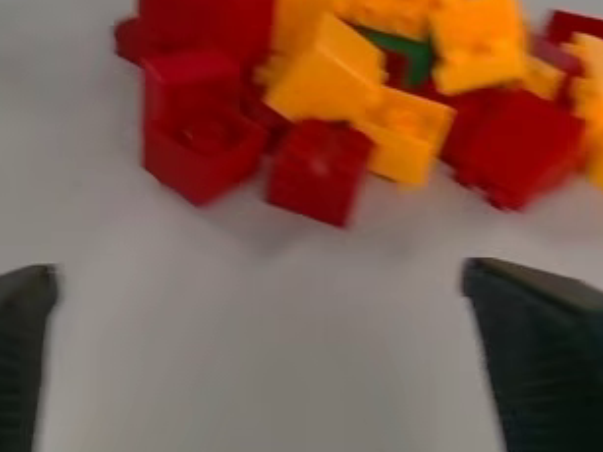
Quick one: depth of the point at (464, 10)?
29.0 centimetres.
nearer the camera? the green block at (419, 61) or the point at (488, 313)
The point at (488, 313).
The point at (537, 59) or the point at (207, 59), farther from camera?
The point at (537, 59).
Report the depth value at the point at (299, 262).
24.9 centimetres.
Does the point at (499, 116) sit beyond the 60 centimetres mark from the camera?
No.
Camera distance of the point at (189, 191)?
25.3 centimetres.
In three-dimensional space, how far apart are the point at (499, 116) and the green block at (419, 61)?
3.6 centimetres.
